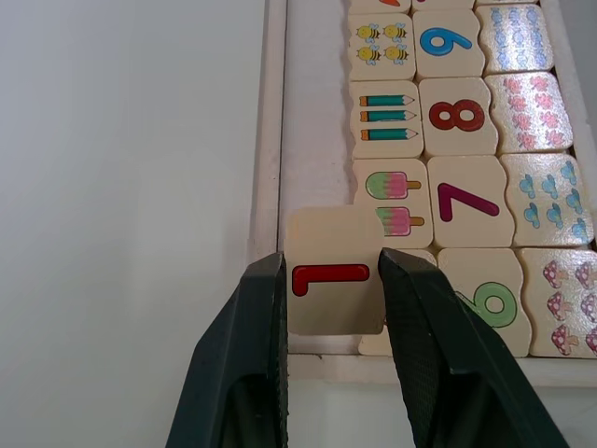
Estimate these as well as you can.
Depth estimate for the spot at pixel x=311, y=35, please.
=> 16.7 cm
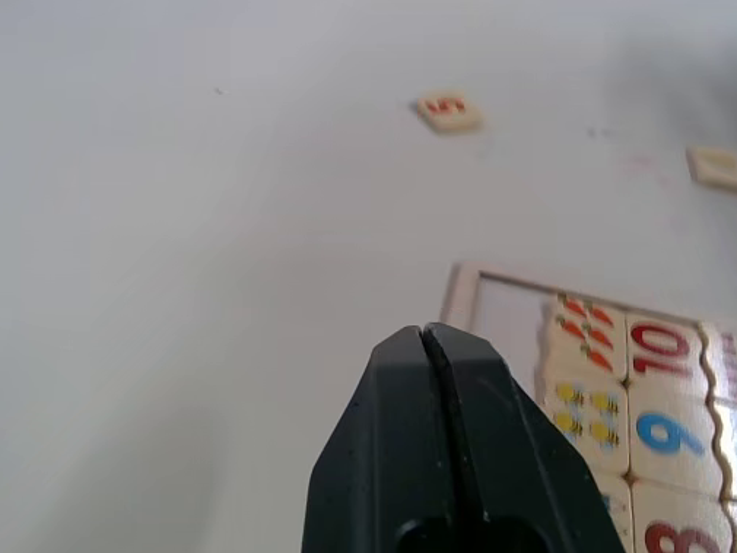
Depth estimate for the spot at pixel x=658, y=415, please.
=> 19.1 cm
